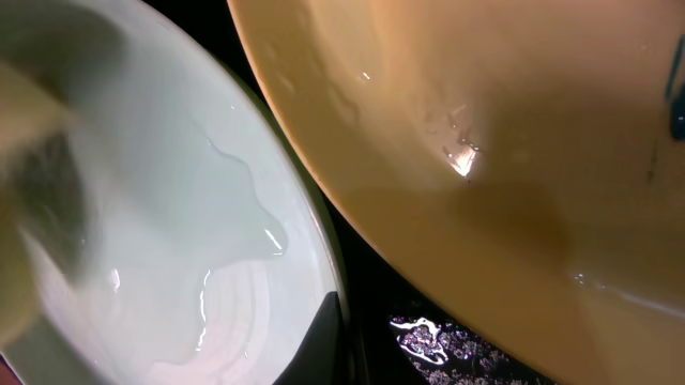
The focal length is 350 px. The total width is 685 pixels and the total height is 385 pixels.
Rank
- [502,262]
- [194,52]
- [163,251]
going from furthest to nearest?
1. [163,251]
2. [194,52]
3. [502,262]

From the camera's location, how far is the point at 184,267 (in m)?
0.120

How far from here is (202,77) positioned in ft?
0.305

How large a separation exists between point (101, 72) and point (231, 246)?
0.068 meters

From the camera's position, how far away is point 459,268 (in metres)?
0.067

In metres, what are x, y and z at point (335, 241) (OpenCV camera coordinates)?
(-0.001, 0.013, 0.093)

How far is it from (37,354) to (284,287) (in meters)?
0.132

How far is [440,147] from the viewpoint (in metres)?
0.072

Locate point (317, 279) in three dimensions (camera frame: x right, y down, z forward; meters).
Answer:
(-0.006, 0.025, 0.097)

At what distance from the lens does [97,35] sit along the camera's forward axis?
10.3 cm

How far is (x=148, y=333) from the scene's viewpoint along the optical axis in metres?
0.136

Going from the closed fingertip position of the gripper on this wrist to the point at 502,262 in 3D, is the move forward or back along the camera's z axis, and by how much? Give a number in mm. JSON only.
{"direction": "back", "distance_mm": 28}

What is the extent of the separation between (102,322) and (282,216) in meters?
0.107

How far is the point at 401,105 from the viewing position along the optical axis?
0.074 metres

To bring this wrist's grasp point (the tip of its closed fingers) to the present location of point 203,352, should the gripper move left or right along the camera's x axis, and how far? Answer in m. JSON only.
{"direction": "left", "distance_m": 0.049}

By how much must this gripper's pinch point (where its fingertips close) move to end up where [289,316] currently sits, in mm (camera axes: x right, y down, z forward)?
(-15, 3, 10)

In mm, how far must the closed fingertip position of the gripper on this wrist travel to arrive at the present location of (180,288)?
63

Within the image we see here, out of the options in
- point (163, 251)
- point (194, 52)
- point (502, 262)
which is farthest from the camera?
point (163, 251)

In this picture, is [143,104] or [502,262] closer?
[502,262]

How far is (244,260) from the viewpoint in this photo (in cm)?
10.8

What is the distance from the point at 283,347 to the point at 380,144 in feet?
0.240

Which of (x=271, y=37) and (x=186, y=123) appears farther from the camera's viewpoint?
(x=186, y=123)

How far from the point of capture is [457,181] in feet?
0.235

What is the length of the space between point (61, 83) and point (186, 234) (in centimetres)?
6.8

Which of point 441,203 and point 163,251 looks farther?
point 163,251

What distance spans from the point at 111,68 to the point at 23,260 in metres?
0.106

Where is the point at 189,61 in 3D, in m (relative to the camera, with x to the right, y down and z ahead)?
(-0.040, -0.035, 0.093)
